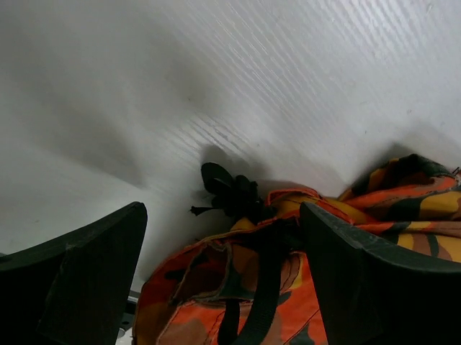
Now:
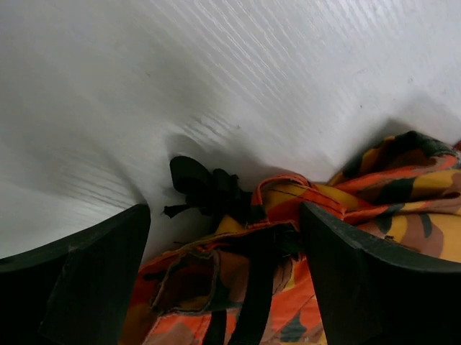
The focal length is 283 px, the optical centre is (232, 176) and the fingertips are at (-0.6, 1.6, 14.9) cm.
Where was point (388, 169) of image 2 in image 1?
[392, 188]
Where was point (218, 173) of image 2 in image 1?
[241, 179]
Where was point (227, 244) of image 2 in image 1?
[241, 242]
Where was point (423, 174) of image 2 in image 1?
[427, 195]
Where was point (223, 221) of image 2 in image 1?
[240, 221]
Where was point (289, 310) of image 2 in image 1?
[298, 320]
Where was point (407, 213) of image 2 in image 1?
[413, 232]
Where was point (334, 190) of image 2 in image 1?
[344, 205]
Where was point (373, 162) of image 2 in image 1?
[379, 182]
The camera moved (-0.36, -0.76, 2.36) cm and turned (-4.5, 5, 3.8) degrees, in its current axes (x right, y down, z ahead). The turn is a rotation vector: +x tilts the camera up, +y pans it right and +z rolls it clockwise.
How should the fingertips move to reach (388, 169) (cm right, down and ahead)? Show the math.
In image 1: (392, 188)
Lens distortion: small
Without the rotation = (392, 188) rotated by (4.5, -5, -3.8) degrees = (361, 156)
Parallax in x = 361 − 388 = -27 px
Pixels from centre = 361 − 232 = 129 px
Depth = (focal length × move right − pixels from centre × move ahead) ÷ parallax = (283 × (-0.36) − 129 × 2.36) ÷ (-27) = (-101.88 − 304.44) ÷ (-27) = -406.32 ÷ (-27) = 15.0 cm
Right of the camera = (x − centre x) × depth ÷ focal length = (388 − 232) × 15.0 ÷ 283 = 8.3 cm
Down from the camera = (y − centre y) × depth ÷ focal length = (169 − 176) × 15.0 ÷ 283 = -0.4 cm
Offset = (right, down, depth) − fingertips = (8.3, -0.4, 15.0) − (-0.6, 1.6, 14.9) = (8.9, -2.0, 0.1) cm
Between the fingers? no
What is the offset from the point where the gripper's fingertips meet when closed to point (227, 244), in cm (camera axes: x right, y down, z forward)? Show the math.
In image 1: (241, 242)
Lens distortion: small
Without the rotation = (241, 242) rotated by (4.5, -5, -3.8) degrees = (220, 219)
Parallax in y = 219 − 244 = -25 px
Pixels from centre = 219 − 176 = 43 px
Depth = (focal length × move down − pixels from centre × move ahead) ÷ parallax = (283 × (-0.76) − 43 × 2.36) ÷ (-25) = (-215.08 − 101.48) ÷ (-25) = -316.56 ÷ (-25) = 12.7 cm
Right of the camera = (x − centre x) × depth ÷ focal length = (227 − 232) × 12.7 ÷ 283 = -0.2 cm
Down from the camera = (y − centre y) × depth ÷ focal length = (244 − 176) × 12.7 ÷ 283 = 3.1 cm
Offset = (right, down, depth) − fingertips = (-0.2, 3.1, 12.7) − (-0.6, 1.6, 14.9) = (0.4, 1.5, -2.2) cm
Between the fingers? maybe
